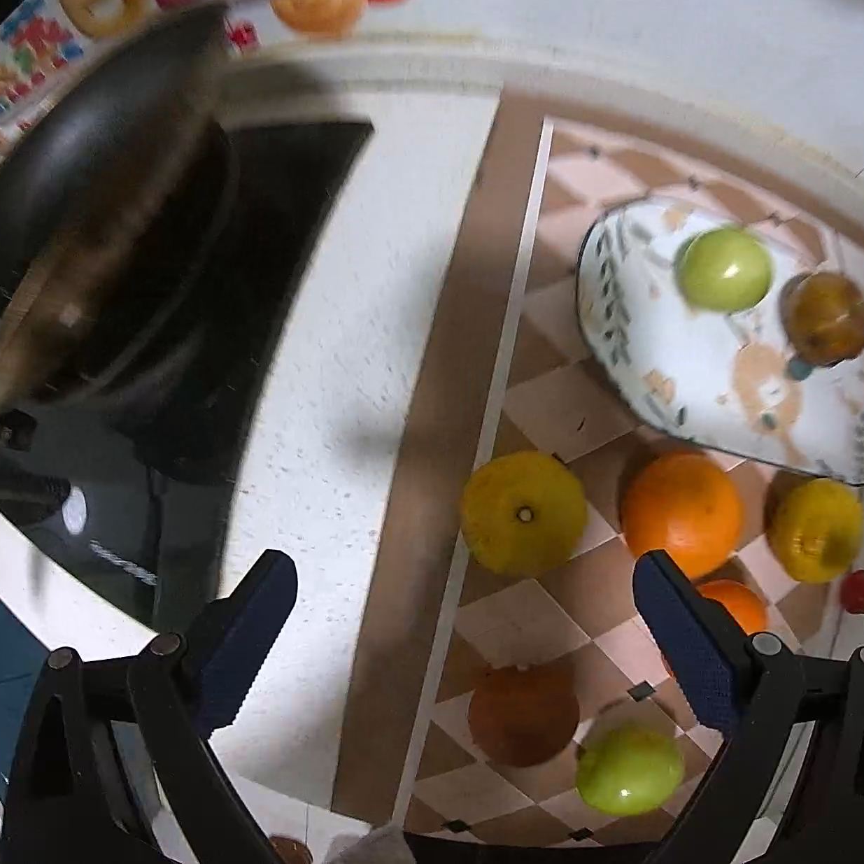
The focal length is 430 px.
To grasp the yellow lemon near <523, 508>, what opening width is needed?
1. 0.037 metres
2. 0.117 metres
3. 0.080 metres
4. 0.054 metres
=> 4
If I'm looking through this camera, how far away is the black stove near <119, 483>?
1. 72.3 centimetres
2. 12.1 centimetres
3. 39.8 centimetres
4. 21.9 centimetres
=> 4
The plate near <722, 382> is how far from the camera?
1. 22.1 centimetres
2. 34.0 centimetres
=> 1
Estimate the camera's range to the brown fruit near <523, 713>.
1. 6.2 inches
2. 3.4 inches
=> 1
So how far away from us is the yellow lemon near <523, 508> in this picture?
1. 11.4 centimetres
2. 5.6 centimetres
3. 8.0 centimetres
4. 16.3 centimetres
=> 4
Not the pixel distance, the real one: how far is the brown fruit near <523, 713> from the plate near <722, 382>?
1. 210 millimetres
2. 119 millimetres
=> 1
